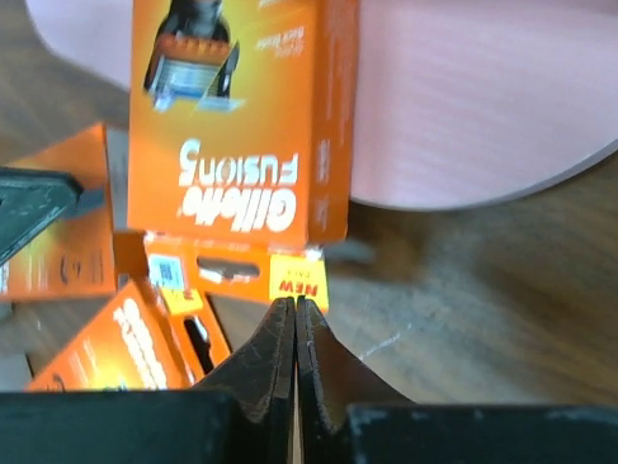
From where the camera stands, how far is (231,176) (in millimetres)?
182

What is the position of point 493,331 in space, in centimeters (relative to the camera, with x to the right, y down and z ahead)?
(6.6, 3.6, 17.9)

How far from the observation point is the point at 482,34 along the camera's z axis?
0.152 metres

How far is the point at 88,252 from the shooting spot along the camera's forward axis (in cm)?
29.6

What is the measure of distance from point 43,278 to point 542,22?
322 millimetres

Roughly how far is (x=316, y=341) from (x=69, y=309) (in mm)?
310

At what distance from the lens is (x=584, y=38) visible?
0.136m

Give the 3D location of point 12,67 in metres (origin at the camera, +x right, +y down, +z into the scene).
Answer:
(-0.244, -0.135, 0.406)

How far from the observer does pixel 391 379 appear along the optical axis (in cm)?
20.3

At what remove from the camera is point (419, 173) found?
164mm

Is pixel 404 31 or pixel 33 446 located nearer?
pixel 33 446

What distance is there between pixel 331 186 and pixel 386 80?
0.040 metres

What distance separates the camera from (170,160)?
0.665ft

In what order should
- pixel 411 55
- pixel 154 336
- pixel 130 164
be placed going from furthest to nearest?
pixel 154 336, pixel 130 164, pixel 411 55

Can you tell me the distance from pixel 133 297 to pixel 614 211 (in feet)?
0.736

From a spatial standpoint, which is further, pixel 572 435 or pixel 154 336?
pixel 154 336

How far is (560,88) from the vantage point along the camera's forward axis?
0.457 ft

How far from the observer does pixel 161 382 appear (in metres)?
0.257

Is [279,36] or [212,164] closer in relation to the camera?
[279,36]

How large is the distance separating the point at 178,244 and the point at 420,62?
4.72 inches

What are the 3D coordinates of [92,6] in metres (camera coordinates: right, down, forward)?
(-0.123, -0.128, 0.283)

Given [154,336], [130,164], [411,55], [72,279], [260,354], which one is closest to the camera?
[260,354]

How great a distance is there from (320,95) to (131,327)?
0.579 ft
